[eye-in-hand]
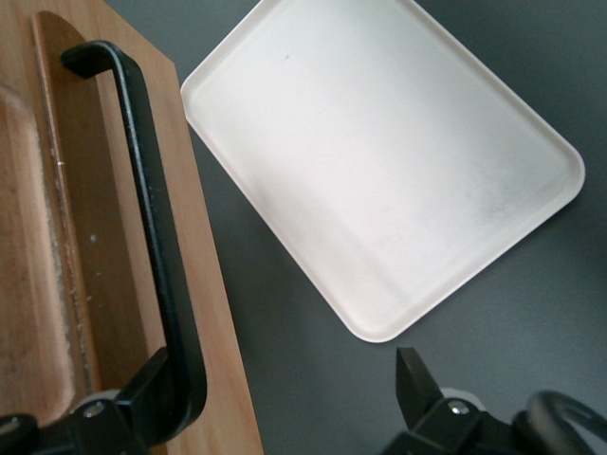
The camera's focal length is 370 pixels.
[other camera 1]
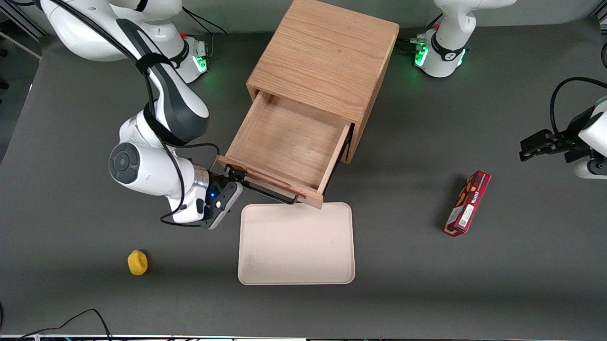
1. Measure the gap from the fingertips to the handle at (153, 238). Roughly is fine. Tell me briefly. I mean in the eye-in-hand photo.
Measured from the fingertips, the handle at (153, 238) is 72 mm away.
